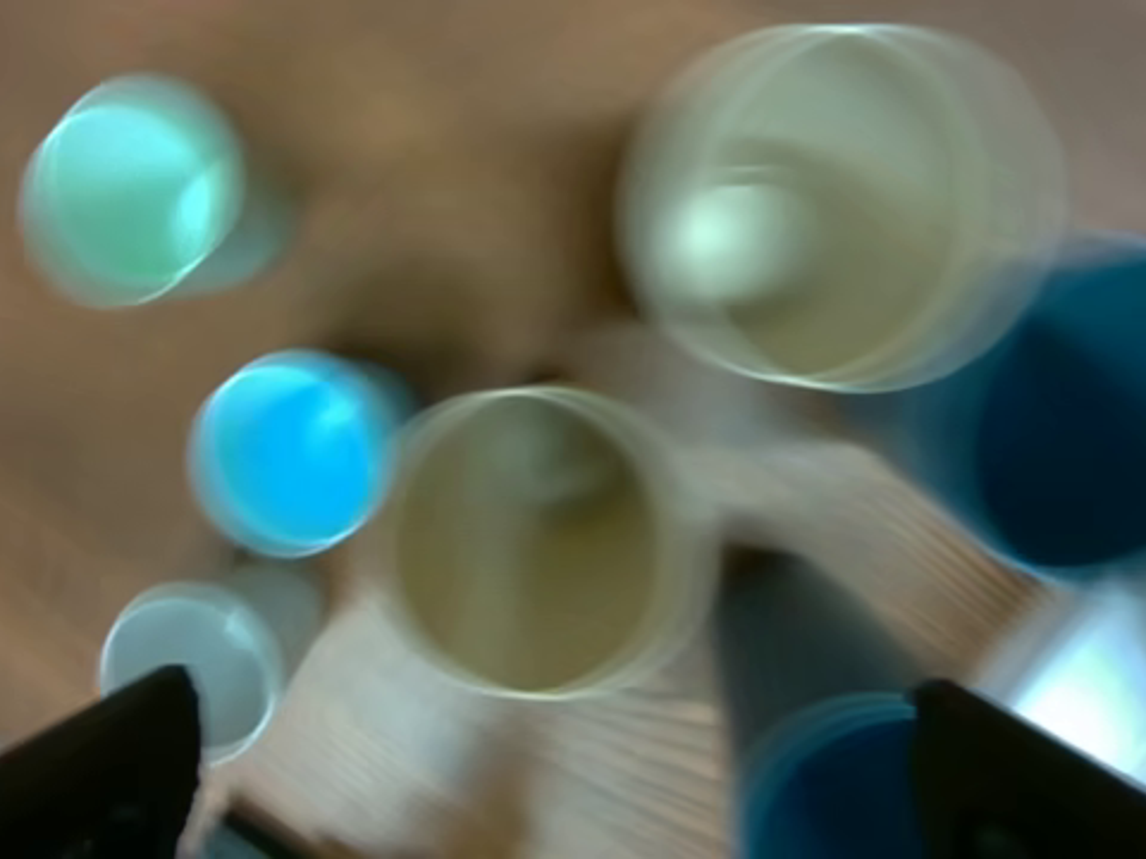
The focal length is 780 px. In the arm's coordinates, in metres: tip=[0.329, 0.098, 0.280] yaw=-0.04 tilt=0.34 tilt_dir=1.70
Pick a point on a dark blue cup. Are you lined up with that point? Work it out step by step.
Dark blue cup: at (1118, 433)
Spot straight below the gripper: (595, 433)
Offset right in the image: about 0.163 m
Offset up in the image: about 0.019 m
Image right, in the arm's axes = (cos(yaw), sin(yaw)) = (cos(-0.04), sin(-0.04)) = (0.999, -0.040)
Image up, in the arm's axes = (-sin(yaw), cos(yaw)) = (0.040, 0.999)
Move = offset right * image right + offset up * image up = 0.163 * (0.999, -0.040) + 0.019 * (0.040, 0.999) = (0.164, 0.012) m
Target = tip + move = (0.329, 0.098) + (0.164, 0.012) = (0.493, 0.110) m
Length of the move = sqrt(0.164^2 + 0.012^2) = 0.164 m
Lined up (within 0.02 m)? 0.164 >= 0.02, so no
